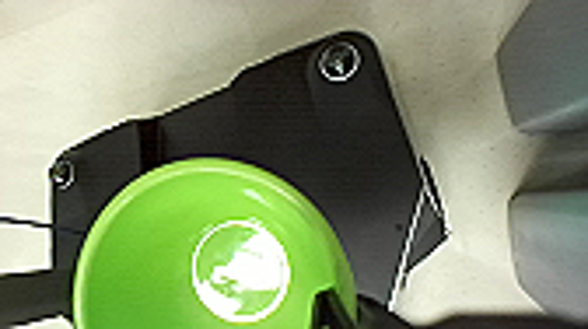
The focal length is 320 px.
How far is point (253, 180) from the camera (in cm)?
15.6
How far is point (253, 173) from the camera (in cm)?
15.6
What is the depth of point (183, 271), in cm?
17.0
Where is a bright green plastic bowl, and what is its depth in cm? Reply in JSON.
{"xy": [211, 253], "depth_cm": 17.4}
